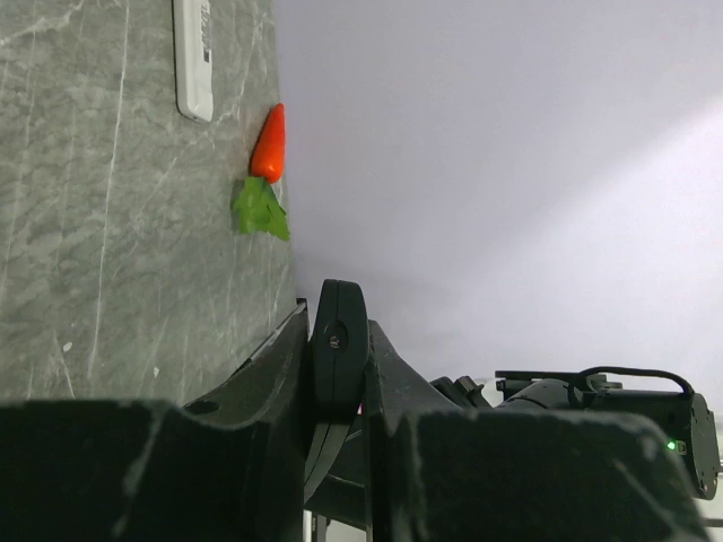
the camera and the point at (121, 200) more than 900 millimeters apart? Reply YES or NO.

NO.

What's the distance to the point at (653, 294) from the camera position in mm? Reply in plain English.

That's 766 millimeters.

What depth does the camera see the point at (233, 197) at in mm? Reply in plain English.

Close to 566 millimeters.

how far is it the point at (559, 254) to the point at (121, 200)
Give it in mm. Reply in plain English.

683 millimeters or so.

